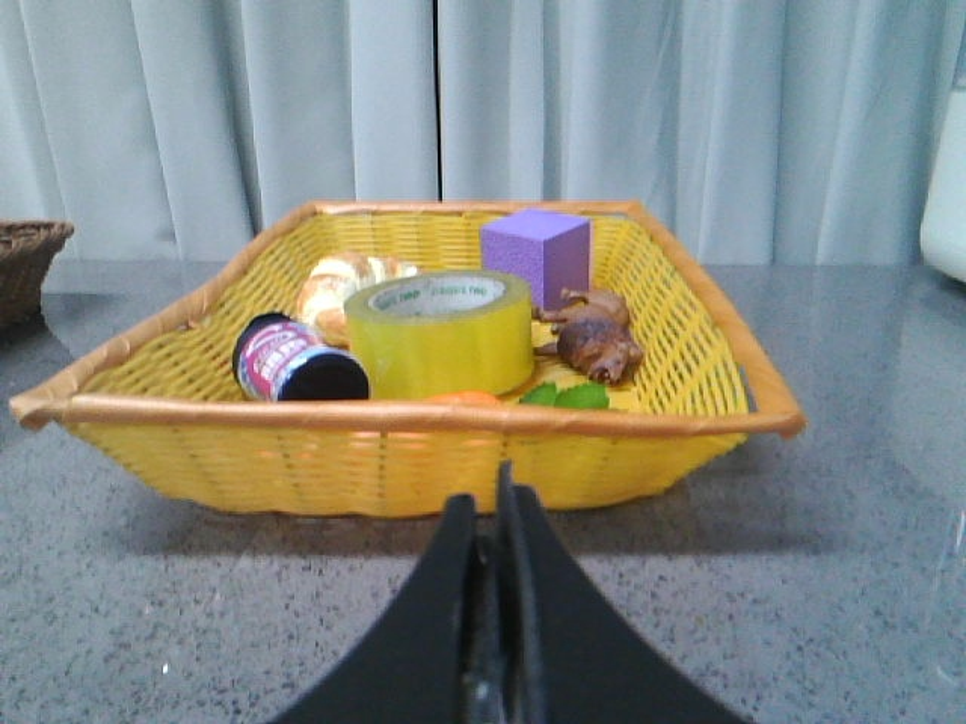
**Are the gripper and the purple cube aligned to within 2.4 centimetres? Return a boolean.**
False

**The tape is on the left or the right of the end effector?**
Left.

**How far ahead of your fingertips is the purple cube, counting only the way the gripper faces?**
About 41.1 centimetres.

**Camera view: the yellow wicker basket located at (337, 466) left or right of the gripper?**
Left.

**Given the gripper's current pointing direction, how far ahead of the fingertips is the tape?**
About 27.0 centimetres.

